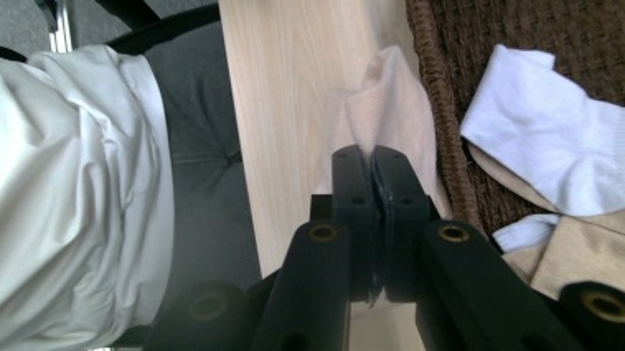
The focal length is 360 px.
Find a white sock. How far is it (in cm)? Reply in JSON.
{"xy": [592, 150], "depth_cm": 25.3}
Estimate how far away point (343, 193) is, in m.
0.085
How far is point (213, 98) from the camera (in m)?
0.436
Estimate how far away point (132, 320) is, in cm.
40.8
